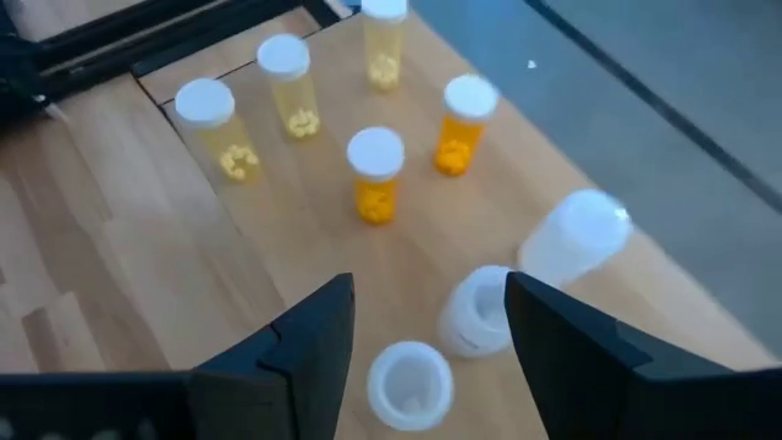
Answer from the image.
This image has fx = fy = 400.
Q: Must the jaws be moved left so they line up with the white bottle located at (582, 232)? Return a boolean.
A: False
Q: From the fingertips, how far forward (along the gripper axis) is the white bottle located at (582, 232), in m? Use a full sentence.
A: Ignoring sideways offset, the white bottle located at (582, 232) is ahead of the fingertips along the approach axis by 0.066 m.
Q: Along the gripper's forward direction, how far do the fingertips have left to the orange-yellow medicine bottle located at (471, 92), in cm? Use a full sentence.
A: Ignoring sideways offset, the orange-yellow medicine bottle located at (471, 92) is ahead of the fingertips along the approach axis by 11.5 cm.
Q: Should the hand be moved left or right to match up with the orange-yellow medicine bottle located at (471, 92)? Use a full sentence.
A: With respect to the fingers, the orange-yellow medicine bottle located at (471, 92) is located on the right.
